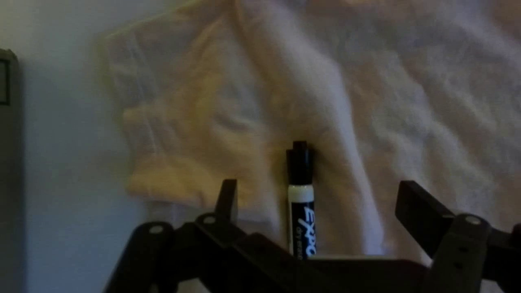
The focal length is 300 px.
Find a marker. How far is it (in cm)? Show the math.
Pixel: (301, 204)
Edge pixels: (288, 200), (314, 199)
Apparent span = sqrt((314 - 288)^2 + (200 - 199)^2) = 26 px
Physical span ≈ 1.8 cm
Depth = focal length * physical span / apparent span = 300 * 1.8 / 26 = 20.8 cm
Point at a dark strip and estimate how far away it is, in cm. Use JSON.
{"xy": [12, 171], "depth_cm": 25.8}
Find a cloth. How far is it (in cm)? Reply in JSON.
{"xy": [326, 102], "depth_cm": 19.5}
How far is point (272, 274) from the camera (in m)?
0.080
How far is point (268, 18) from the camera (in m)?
0.198
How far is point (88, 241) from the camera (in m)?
0.254
